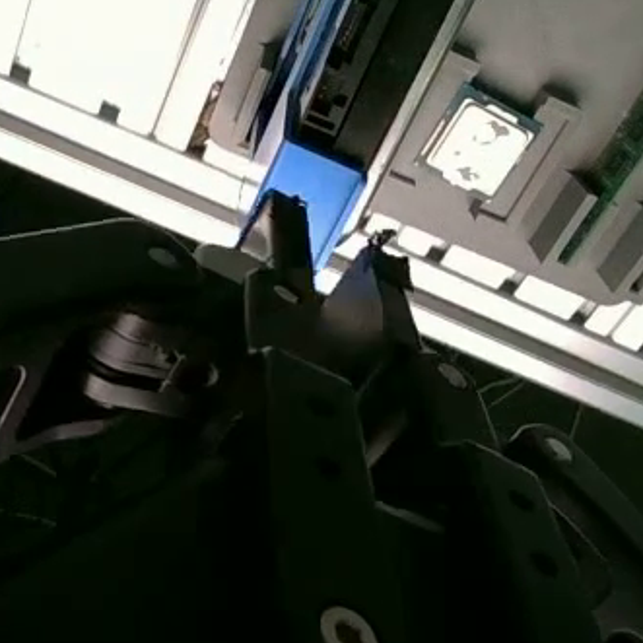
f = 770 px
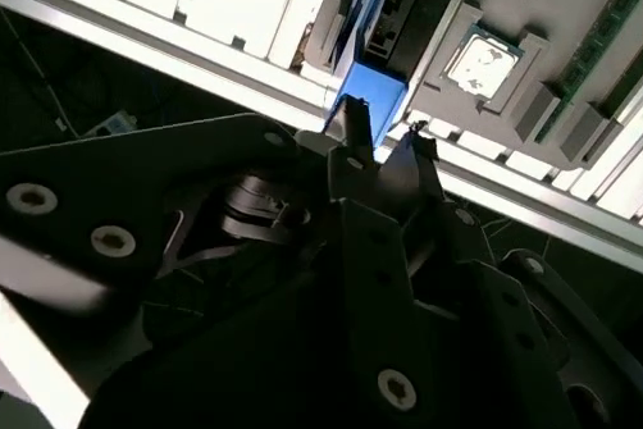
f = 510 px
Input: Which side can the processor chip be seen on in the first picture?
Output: right
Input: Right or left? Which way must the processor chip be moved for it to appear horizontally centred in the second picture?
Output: left
